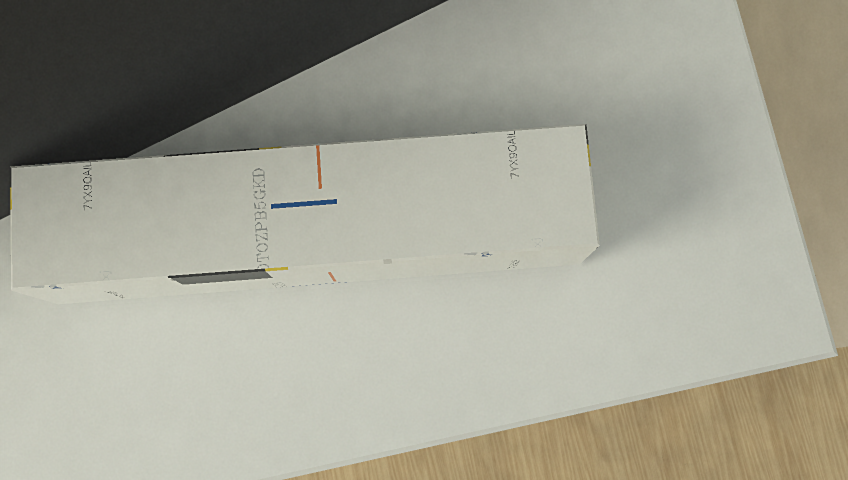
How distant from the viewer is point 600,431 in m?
1.084

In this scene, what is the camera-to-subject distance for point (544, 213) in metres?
0.333

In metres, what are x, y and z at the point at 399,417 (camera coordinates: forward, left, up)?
(0.365, 0.009, -0.065)

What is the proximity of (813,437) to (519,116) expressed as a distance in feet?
2.759

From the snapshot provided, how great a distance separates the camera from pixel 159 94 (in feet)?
1.125

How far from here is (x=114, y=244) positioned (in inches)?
13.01

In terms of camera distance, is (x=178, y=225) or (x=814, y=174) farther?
(x=814, y=174)

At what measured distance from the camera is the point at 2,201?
0.362 meters

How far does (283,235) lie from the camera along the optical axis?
33.1cm

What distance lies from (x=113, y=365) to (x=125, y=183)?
75 millimetres

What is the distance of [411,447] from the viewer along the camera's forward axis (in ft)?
1.195

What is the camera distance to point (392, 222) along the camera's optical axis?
0.332 m

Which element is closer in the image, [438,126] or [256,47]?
[256,47]

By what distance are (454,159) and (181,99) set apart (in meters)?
0.102

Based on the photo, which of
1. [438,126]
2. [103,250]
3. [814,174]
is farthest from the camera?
[814,174]

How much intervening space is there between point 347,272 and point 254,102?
84 millimetres

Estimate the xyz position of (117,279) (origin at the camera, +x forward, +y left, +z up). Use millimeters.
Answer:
(329, 101, -13)

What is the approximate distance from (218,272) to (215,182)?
3.1 centimetres

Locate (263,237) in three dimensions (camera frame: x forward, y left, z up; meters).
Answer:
(0.331, 0.053, 0.001)

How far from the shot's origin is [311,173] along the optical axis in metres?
0.335

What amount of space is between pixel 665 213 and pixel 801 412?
2.636 feet

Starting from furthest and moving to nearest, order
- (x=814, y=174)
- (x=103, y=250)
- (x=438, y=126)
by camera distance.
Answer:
1. (x=814, y=174)
2. (x=438, y=126)
3. (x=103, y=250)

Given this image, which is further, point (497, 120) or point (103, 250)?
point (497, 120)
